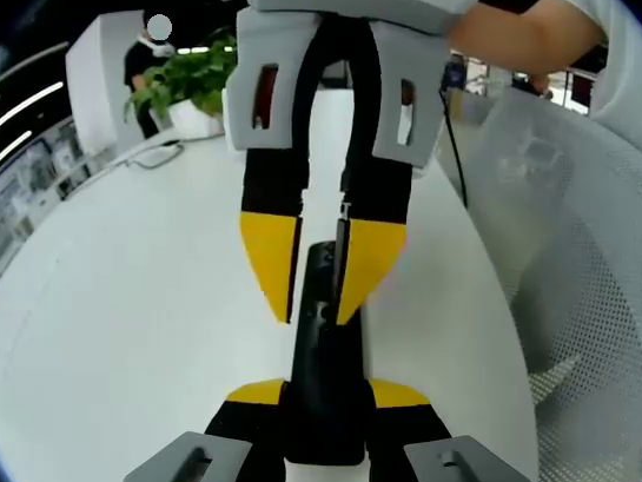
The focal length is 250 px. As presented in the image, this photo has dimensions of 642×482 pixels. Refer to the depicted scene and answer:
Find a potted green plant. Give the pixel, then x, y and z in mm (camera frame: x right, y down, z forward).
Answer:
(190, 79), at (-326, -404, 461)

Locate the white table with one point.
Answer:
(117, 317)

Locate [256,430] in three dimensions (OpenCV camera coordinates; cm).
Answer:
(-2.1, 5.9, 6.0)

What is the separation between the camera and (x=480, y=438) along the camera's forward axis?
7.9 cm

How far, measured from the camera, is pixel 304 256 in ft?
0.658

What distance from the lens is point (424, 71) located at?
74mm

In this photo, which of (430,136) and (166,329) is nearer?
(430,136)

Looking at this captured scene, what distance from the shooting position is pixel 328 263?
0.177 meters

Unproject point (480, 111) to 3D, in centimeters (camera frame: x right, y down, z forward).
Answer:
(215.3, -182.4, 258.4)

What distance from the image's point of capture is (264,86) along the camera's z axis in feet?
0.251

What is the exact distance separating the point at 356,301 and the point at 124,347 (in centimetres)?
18.1

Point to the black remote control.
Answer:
(319, 358)

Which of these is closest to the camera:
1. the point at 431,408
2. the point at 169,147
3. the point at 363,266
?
the point at 431,408

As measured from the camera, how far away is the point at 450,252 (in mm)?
189

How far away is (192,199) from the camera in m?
0.304

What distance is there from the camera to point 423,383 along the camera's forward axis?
113 millimetres

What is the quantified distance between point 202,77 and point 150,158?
27.5 centimetres

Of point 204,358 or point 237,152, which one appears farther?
point 204,358

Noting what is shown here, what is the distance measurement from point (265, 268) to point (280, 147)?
0.043 m

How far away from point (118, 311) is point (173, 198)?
203mm
